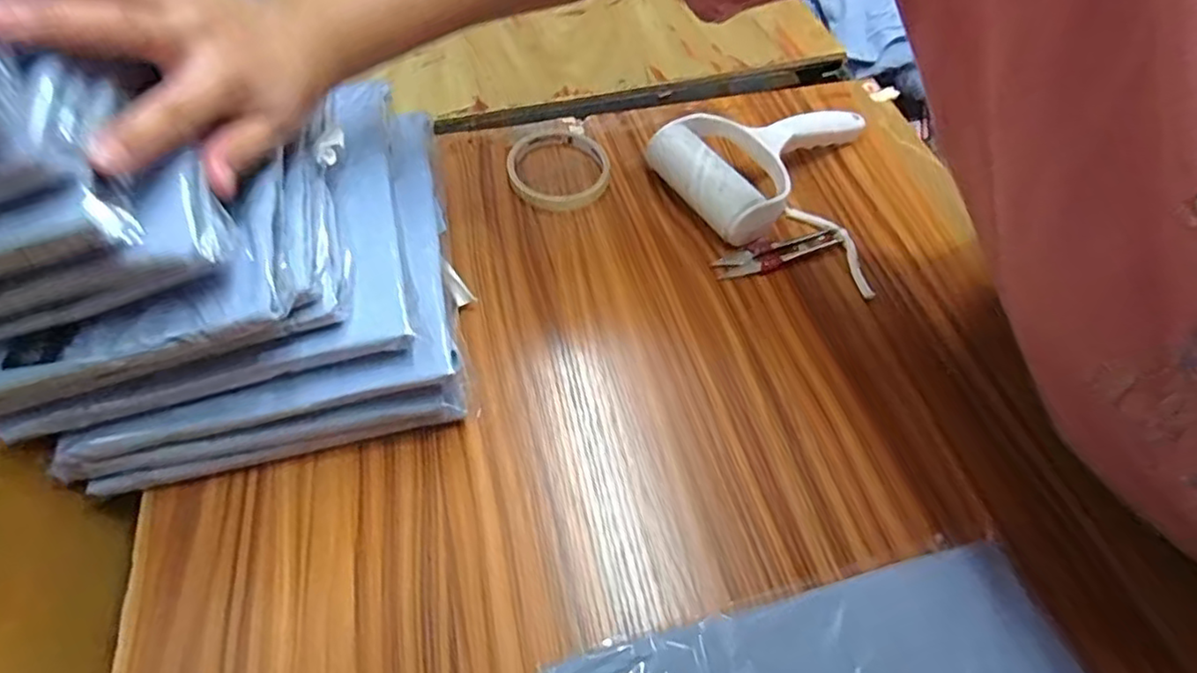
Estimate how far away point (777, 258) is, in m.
0.477
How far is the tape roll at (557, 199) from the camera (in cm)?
52.7
